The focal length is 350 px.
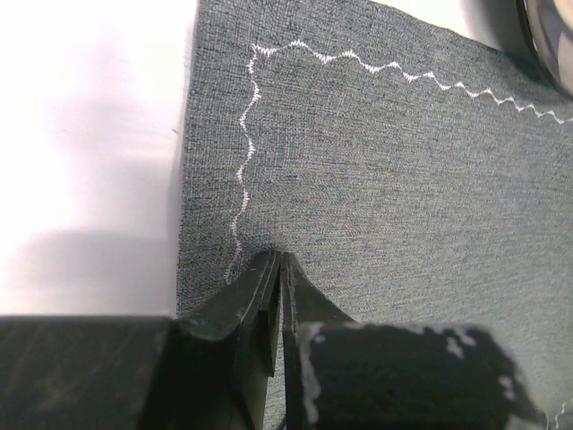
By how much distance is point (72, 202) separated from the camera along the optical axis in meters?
0.107

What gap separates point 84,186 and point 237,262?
60 mm

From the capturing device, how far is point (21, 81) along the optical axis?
0.092 metres

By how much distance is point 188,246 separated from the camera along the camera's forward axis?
5.01 inches

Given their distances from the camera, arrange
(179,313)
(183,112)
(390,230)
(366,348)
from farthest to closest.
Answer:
(390,230) → (179,313) → (183,112) → (366,348)

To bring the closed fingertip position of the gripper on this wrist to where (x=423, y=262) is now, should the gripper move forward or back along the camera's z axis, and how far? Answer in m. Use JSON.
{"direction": "forward", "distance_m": 0.039}

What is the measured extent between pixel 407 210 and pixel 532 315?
0.592ft

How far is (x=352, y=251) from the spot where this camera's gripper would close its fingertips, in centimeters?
3.8

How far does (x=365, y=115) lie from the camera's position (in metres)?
0.144

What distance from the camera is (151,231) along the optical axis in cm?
12.1

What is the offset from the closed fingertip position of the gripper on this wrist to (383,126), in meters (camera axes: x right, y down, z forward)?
(0.046, -0.056, 0.001)

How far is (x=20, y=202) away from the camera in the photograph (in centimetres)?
10.1

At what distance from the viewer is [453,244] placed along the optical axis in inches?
7.72

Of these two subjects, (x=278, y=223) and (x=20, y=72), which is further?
(x=278, y=223)

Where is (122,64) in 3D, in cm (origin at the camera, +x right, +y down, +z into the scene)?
(-4.8, -4.5, 10.0)

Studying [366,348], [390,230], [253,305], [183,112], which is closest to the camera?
[366,348]

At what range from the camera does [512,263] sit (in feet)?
0.758

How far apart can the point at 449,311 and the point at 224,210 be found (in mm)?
161

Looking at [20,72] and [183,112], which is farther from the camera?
[183,112]

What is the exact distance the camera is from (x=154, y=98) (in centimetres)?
10.7

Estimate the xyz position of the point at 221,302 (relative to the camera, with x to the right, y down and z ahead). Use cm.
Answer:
(-1.6, 2.1, 8.8)

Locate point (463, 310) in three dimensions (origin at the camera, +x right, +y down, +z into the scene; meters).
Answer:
(0.113, 0.058, 0.220)

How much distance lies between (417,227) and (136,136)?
137 millimetres

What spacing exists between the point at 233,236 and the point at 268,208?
0.68 inches

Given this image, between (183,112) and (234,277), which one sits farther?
(234,277)

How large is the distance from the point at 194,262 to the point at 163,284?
0.014 m

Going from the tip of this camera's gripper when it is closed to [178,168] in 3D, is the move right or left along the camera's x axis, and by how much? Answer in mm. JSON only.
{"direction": "left", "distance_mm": 32}
